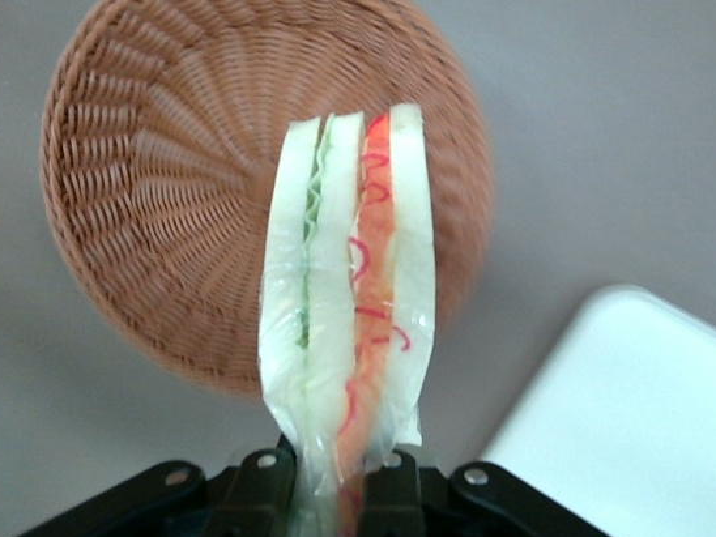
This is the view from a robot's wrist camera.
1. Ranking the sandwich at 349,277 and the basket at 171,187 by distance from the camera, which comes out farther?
The basket
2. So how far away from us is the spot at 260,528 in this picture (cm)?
About 9.0 centimeters
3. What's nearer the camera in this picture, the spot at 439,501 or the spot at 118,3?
The spot at 439,501
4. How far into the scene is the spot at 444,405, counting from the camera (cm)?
About 40.9 centimeters
